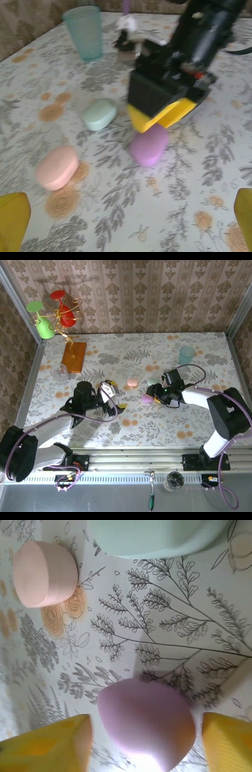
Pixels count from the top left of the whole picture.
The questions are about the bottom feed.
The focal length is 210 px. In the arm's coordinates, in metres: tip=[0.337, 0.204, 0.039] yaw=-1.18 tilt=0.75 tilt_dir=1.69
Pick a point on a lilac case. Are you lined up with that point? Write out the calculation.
Lilac case: pixel (146, 722)
Where the gripper would land if lowered straight down: (147, 724)
Error right in the picture ≈ 0.003 m
Error up in the picture ≈ 0.004 m
Picture right, in the arm's axes = (cos(yaw), sin(yaw)) = (cos(-1.18), sin(-1.18)) = (0.381, -0.925)
Picture up, in the arm's axes = (-sin(yaw), cos(yaw)) = (0.925, 0.381)
Move = error right × picture right + error up × picture up = 0.003 × (0.381, -0.925) + 0.004 × (0.925, 0.381) = (0.005, -0.001) m
Goal = tip + move = (0.337, 0.204) + (0.005, -0.001) = (0.342, 0.203) m
Length of the move = √(0.005² + (-0.001)²) = 0.005 m
Lined up (within 0.02 m)? 0.005 < 0.02, so yes
